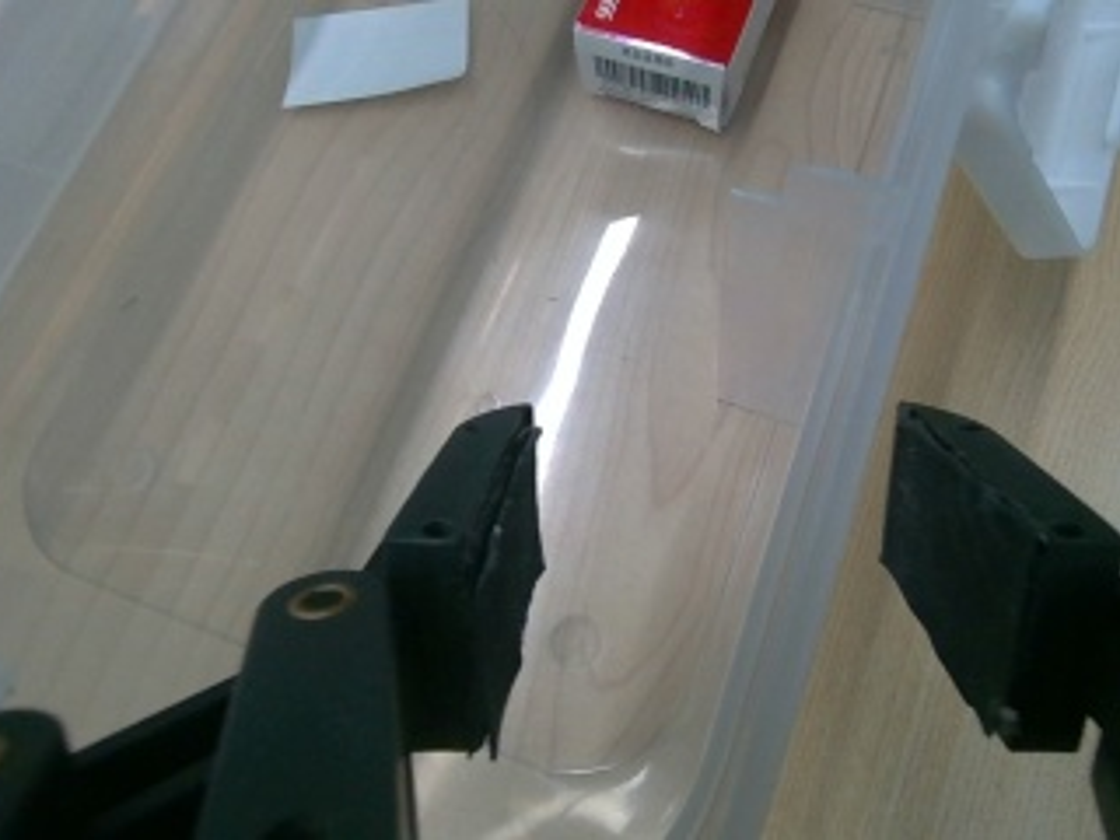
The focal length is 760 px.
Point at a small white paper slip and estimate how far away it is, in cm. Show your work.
Location: (372, 50)
Opposite edges: (293, 63), (467, 40)
Size in pixels = sqrt((467 - 293)**2 + (63 - 40)**2) = 176 px
Physical size ~ 5.1 cm
Distance from the camera = focal length * physical size / size in pixels = 760 * 5.1 / 176 = 22.0 cm
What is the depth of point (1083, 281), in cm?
18.1
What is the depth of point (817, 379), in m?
0.179
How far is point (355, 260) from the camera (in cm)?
19.8
